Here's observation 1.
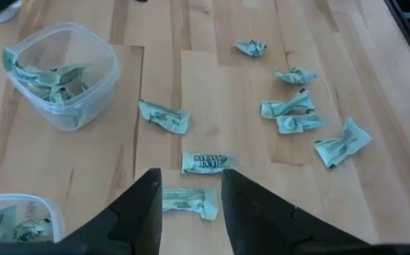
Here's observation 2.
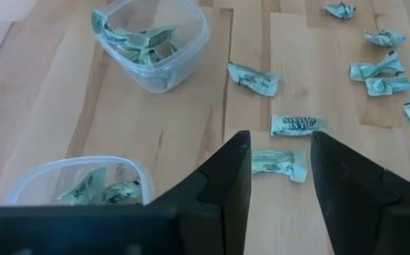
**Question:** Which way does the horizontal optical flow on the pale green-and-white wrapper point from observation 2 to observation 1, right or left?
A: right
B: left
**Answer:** B

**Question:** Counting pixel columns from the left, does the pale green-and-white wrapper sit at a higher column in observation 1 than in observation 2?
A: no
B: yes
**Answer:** A

